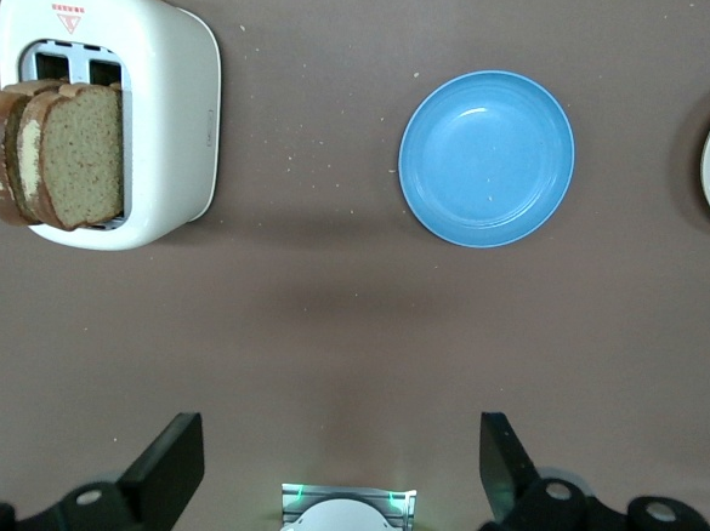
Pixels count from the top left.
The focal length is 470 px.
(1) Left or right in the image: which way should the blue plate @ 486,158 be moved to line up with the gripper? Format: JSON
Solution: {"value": "left"}
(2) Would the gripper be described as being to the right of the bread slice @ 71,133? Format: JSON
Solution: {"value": true}
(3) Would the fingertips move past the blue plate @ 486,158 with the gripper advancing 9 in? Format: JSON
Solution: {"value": false}
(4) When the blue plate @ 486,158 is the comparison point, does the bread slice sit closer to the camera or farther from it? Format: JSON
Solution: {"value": "closer"}
